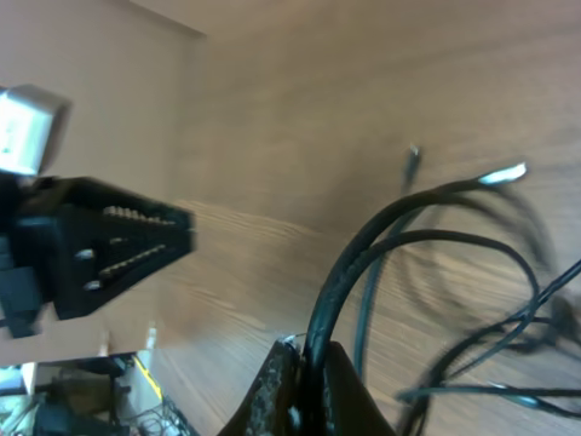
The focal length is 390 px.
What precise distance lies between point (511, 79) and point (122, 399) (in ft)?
14.21

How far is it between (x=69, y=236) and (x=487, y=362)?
0.34 meters

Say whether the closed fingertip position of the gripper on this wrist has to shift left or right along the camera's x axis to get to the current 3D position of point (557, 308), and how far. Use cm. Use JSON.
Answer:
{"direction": "right", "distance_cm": 20.6}

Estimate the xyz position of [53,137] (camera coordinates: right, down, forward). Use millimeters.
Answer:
(-133, -46, 231)

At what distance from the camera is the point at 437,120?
0.40m

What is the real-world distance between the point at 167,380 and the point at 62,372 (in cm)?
340.0

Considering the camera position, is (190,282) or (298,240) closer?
(298,240)

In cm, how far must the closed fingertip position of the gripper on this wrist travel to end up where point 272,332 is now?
52.2

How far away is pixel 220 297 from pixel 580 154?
1.971 feet

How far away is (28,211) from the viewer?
0.751ft

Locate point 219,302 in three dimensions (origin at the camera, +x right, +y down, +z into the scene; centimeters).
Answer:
(-12.9, 15.5, 73.7)

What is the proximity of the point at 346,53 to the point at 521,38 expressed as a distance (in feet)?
0.77

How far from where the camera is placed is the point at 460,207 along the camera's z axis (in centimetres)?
37.1

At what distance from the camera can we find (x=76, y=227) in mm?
227

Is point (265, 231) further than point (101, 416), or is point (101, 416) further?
point (101, 416)

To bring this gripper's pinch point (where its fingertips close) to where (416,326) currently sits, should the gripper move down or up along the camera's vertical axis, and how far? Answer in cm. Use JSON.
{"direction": "down", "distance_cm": 7.8}

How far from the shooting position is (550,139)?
1.023ft

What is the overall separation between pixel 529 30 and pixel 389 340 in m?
0.33

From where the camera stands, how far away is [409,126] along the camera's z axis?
1.408 feet

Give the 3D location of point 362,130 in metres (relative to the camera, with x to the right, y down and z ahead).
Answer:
(0.091, -0.110, 0.487)

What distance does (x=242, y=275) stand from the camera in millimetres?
680

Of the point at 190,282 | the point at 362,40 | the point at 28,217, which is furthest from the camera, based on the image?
the point at 190,282

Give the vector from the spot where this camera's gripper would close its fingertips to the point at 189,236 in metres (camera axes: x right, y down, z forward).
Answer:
(-0.074, -0.022, 0.177)

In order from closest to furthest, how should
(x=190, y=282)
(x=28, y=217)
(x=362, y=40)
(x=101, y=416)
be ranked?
(x=28, y=217), (x=362, y=40), (x=190, y=282), (x=101, y=416)

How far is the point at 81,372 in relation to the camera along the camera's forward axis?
370.5cm

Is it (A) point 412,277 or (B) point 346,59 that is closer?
(A) point 412,277

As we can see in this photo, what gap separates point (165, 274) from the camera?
0.96m
